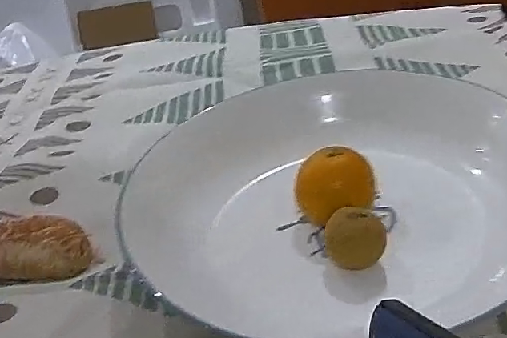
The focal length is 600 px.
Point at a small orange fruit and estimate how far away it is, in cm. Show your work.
Position in the image: (334, 177)
Edge pixels: (295, 198), (371, 167)
Apparent size = √((371 − 295)² + (198 − 167)²) = 82 px
Physical size ≈ 3.8 cm
Depth = focal length × physical size ÷ apparent size = 600 × 3.8 ÷ 82 = 27.8 cm
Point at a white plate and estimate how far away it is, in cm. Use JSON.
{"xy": [476, 177], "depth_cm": 26.6}
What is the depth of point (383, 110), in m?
0.32
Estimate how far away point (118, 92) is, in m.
0.47
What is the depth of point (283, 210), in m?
0.30
